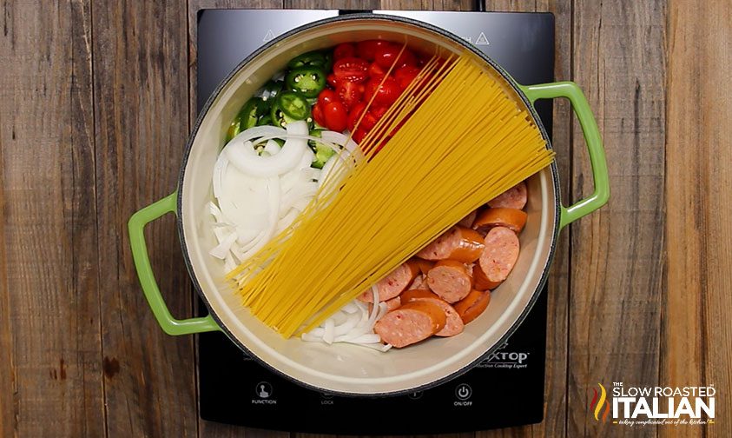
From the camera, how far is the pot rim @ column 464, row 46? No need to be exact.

0.59 m

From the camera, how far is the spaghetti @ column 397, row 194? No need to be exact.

0.63 m

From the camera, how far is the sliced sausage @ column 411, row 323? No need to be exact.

0.65 m

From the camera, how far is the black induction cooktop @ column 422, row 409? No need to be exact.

0.70 m

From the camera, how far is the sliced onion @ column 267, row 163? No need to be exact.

0.67 m

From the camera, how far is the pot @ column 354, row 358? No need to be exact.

0.65 m

